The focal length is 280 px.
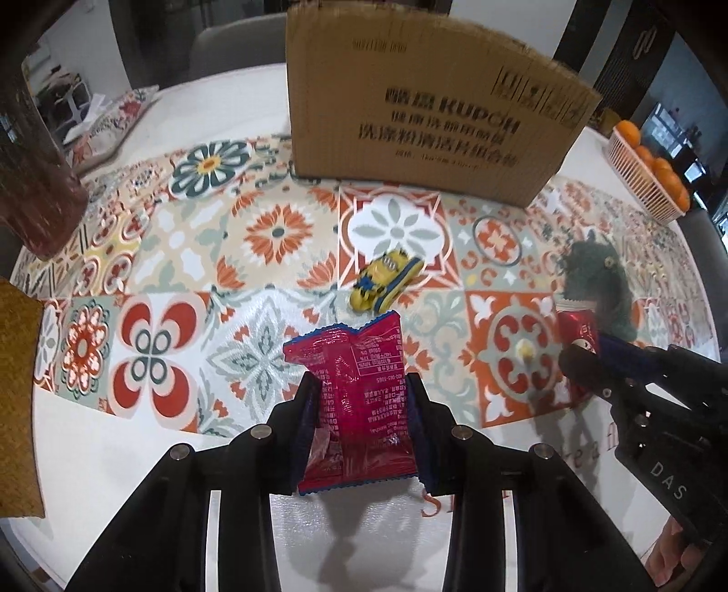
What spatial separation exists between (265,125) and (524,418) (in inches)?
15.27

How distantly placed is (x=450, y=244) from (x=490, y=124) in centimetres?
10.4

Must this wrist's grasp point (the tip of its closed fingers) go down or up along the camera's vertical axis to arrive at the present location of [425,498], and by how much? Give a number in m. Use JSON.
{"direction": "down", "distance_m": 0.083}

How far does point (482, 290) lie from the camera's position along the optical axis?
20.0 centimetres

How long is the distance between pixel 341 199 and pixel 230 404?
0.583 feet

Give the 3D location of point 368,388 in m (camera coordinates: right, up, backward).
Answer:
(0.003, -0.029, -0.102)

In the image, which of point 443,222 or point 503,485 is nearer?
point 503,485

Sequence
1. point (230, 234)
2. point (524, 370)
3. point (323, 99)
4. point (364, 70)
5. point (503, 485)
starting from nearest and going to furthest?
point (503, 485)
point (364, 70)
point (323, 99)
point (524, 370)
point (230, 234)

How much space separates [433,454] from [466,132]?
0.679 ft

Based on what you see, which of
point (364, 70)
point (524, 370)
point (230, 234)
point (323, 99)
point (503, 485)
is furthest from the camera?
point (230, 234)

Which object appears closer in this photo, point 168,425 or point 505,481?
point 505,481

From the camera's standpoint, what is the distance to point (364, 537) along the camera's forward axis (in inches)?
5.12

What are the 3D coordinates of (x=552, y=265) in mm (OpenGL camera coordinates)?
(181, 42, -218)

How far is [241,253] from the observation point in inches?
7.69

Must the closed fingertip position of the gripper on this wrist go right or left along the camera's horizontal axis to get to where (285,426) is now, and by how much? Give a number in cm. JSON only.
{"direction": "left", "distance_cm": 2.4}

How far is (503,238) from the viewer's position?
223mm

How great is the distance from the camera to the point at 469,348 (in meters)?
0.182

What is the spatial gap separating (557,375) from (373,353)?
0.171 m

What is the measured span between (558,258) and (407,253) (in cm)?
16.1

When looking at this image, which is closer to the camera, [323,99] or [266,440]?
[266,440]

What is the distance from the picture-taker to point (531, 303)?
200 millimetres

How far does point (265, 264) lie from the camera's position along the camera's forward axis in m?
0.193

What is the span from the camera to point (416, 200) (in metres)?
0.228

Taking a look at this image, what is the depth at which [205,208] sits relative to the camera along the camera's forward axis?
0.210 m

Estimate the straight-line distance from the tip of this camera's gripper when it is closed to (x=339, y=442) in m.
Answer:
0.034

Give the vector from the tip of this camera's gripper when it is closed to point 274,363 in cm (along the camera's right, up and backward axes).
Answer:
(-5.4, 0.1, -3.7)

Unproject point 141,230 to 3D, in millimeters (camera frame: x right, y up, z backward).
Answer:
(-210, 75, -199)
